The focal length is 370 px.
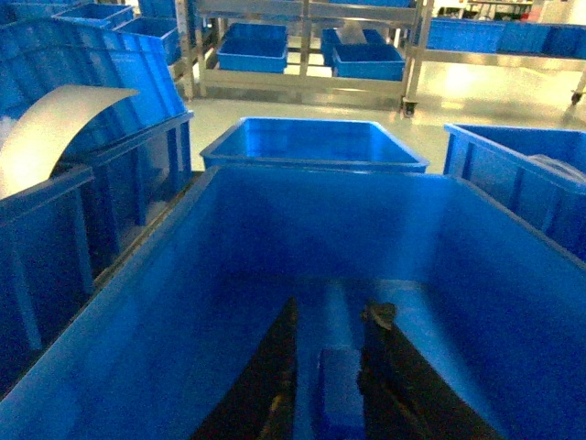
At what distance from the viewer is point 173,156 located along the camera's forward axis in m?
0.775

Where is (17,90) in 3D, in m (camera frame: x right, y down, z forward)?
(-0.347, -0.171, 0.452)

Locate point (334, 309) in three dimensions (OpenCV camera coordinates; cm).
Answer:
(4.2, 10.0, 46.2)

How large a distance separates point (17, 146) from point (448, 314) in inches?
20.74

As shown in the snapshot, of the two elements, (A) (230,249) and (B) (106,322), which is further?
(A) (230,249)

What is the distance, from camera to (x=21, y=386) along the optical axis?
145 mm

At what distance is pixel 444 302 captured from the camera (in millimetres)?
467

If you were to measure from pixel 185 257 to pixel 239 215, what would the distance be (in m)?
0.176

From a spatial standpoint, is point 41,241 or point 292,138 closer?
point 41,241

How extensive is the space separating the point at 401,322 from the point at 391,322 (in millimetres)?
383

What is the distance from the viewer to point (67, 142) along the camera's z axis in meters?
0.385

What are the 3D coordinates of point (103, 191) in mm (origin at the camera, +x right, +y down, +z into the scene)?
(-263, -51, 492)

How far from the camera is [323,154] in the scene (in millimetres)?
891

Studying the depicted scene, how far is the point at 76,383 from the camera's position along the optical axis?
0.525ft

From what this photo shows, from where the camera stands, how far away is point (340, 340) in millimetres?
413

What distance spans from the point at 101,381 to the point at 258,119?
2.555 ft

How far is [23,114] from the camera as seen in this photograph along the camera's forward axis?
461mm

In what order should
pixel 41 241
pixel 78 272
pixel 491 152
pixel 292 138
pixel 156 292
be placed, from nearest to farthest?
pixel 156 292 < pixel 41 241 < pixel 78 272 < pixel 491 152 < pixel 292 138

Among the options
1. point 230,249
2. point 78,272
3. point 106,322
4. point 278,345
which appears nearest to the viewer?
point 278,345

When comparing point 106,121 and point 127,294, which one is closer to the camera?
point 127,294

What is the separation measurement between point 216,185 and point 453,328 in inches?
12.75

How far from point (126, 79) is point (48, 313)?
40.1 cm

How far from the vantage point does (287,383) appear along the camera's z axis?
0.068m
